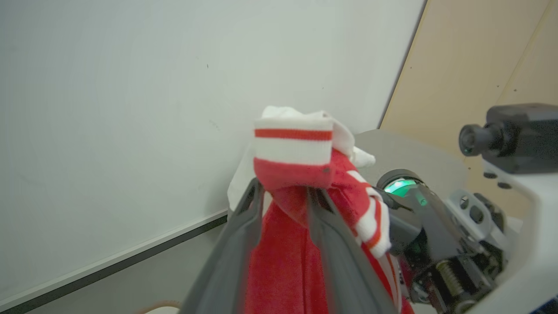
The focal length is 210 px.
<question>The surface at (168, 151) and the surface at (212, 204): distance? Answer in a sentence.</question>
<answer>The actual distance between the surface at (168, 151) and the surface at (212, 204) is close to 27.7 centimeters.</answer>
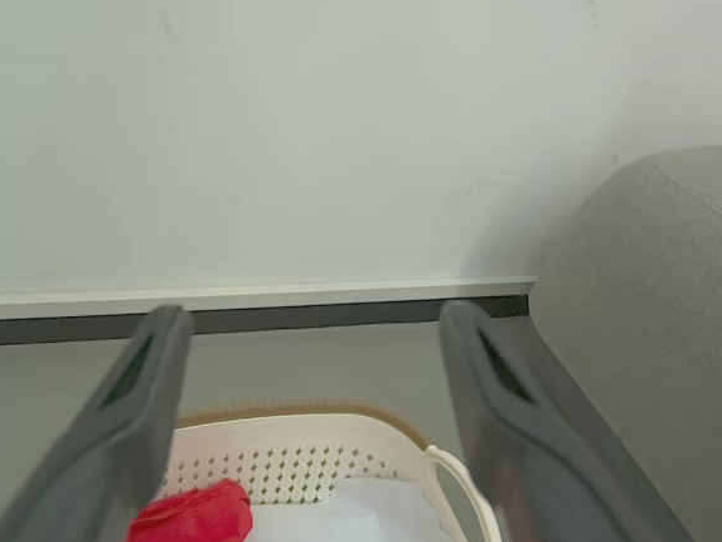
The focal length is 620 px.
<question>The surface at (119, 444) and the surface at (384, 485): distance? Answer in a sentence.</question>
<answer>The actual distance between the surface at (119, 444) and the surface at (384, 485) is close to 49.5 centimeters.</answer>
